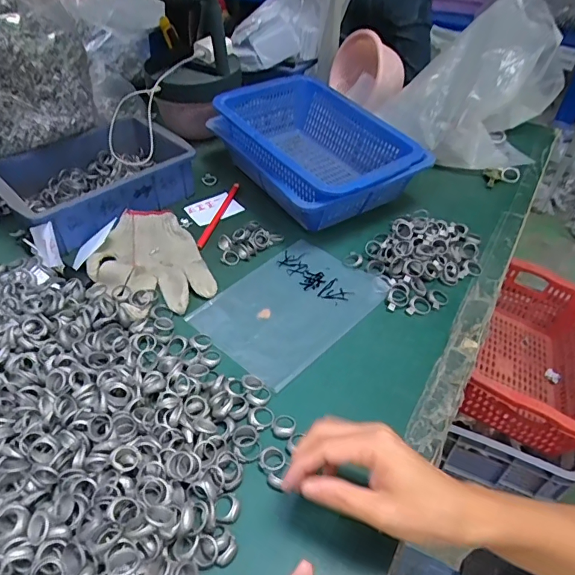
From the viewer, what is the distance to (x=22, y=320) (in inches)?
18.91

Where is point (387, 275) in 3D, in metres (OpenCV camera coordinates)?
(0.121, -0.014, 0.555)

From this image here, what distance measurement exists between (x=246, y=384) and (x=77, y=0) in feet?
3.318

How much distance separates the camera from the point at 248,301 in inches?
21.25

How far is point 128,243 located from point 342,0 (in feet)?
2.185

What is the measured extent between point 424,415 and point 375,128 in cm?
44.6

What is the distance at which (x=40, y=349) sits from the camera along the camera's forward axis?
0.467 meters

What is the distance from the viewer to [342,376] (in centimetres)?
45.5

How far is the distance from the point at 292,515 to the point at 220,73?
2.310ft

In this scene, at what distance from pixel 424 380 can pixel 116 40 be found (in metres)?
1.008

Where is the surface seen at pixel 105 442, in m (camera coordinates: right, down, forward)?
(-0.151, 0.128, 0.379)

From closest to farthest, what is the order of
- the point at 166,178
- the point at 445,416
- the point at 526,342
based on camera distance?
the point at 445,416
the point at 166,178
the point at 526,342

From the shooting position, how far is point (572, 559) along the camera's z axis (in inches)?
11.80

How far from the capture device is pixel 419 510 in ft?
0.935

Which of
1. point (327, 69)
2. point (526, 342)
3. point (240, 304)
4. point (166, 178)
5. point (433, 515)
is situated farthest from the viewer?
point (526, 342)

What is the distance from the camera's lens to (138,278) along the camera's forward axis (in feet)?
1.800

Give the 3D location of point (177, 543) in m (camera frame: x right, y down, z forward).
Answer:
(-0.083, 0.192, 0.343)

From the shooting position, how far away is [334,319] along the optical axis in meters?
0.522

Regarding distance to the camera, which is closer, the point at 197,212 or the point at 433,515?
the point at 433,515

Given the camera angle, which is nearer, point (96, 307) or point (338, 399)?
point (338, 399)

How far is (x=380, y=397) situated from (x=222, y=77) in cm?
61.8

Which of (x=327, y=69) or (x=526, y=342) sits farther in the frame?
(x=526, y=342)

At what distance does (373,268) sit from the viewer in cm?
57.2
